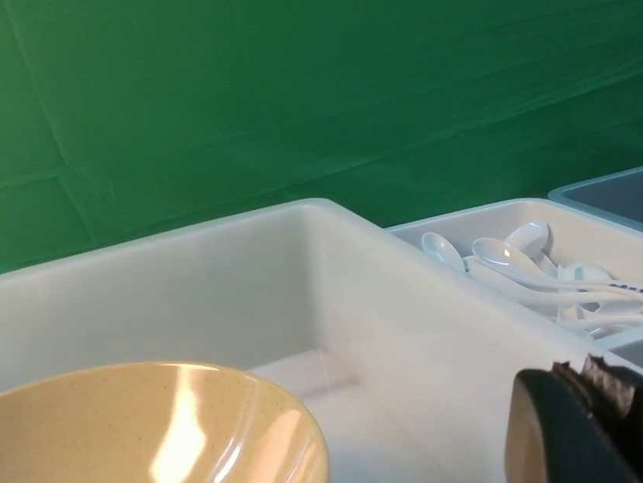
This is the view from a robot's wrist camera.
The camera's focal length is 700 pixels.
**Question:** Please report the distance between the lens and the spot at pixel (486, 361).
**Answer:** 0.422 meters, roughly.

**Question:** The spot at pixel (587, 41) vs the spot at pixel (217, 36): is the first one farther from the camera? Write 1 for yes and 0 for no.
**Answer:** 1

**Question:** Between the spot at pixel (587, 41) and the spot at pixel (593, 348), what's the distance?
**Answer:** Around 0.472 meters, point to point.

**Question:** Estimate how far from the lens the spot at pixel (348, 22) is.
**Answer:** It's roughly 0.646 meters from the lens.

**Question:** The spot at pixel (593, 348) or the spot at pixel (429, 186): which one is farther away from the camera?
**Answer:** The spot at pixel (429, 186), by depth.

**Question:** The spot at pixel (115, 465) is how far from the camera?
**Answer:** It's 0.409 meters away.

